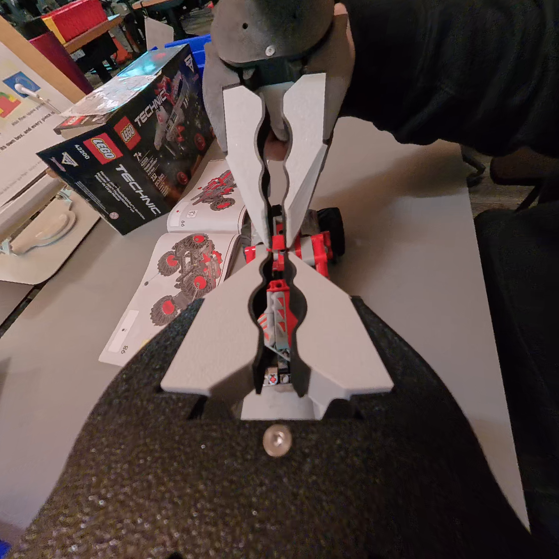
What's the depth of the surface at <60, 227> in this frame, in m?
0.421 m
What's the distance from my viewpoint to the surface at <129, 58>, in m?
3.795 m
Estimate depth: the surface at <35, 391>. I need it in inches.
10.7 in
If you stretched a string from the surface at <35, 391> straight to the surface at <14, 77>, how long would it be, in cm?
41.4 cm
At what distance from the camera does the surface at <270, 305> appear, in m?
0.153 m
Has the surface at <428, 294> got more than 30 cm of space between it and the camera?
No
